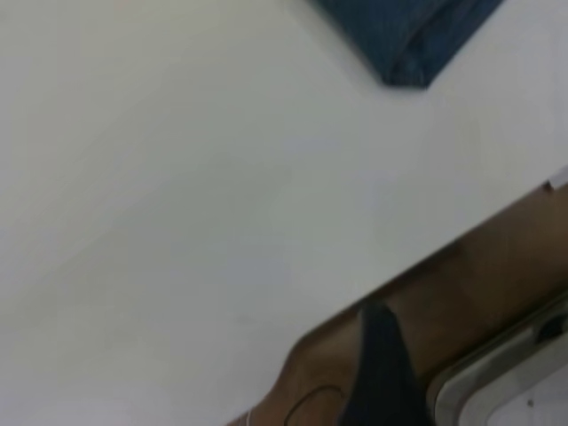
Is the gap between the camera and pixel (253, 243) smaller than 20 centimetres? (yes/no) no
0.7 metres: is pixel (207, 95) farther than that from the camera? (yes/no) no
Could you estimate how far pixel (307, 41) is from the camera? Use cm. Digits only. 43.4
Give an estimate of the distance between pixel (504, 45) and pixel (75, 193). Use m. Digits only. 0.377
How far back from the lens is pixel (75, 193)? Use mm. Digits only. 423
